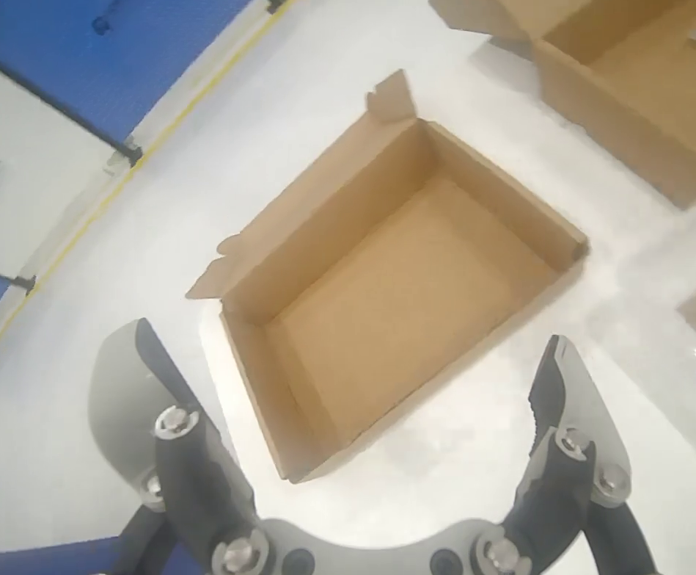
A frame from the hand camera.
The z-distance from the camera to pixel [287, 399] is 38.6cm.
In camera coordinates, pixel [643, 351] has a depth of 25.1cm.
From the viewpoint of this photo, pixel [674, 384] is 23.1cm away.
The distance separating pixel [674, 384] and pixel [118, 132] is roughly 343.1cm.
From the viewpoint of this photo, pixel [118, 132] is 277.6cm away.
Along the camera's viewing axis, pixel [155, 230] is 230.1cm out.
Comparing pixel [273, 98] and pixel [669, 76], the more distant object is pixel [273, 98].
